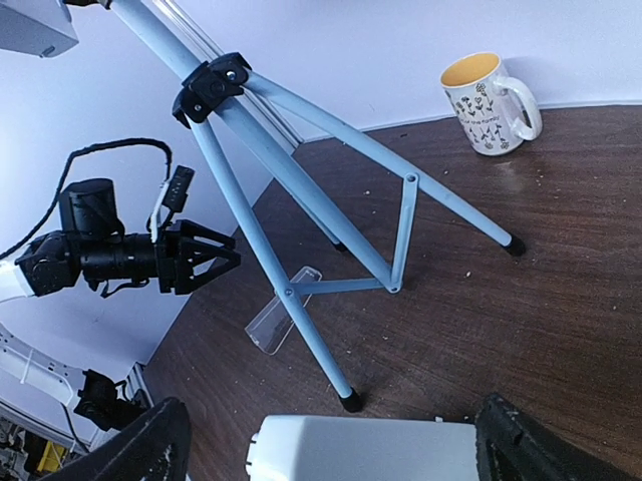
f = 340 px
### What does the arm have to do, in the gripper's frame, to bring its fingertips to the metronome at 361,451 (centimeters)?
1.4 right / 4.8 down / 1.6 forward

